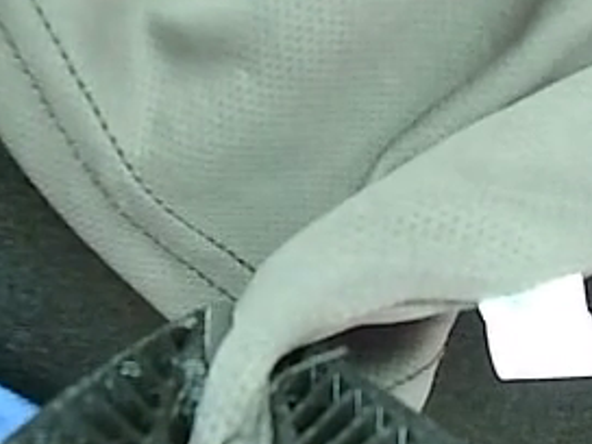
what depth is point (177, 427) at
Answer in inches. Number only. 4.5
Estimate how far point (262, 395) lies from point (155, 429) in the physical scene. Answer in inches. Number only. 0.6
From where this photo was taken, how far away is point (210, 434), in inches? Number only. 4.5
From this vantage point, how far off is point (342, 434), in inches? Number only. 4.3
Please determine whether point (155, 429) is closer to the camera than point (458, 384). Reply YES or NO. YES
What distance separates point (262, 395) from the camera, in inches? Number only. 4.7
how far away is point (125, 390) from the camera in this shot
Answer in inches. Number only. 4.5
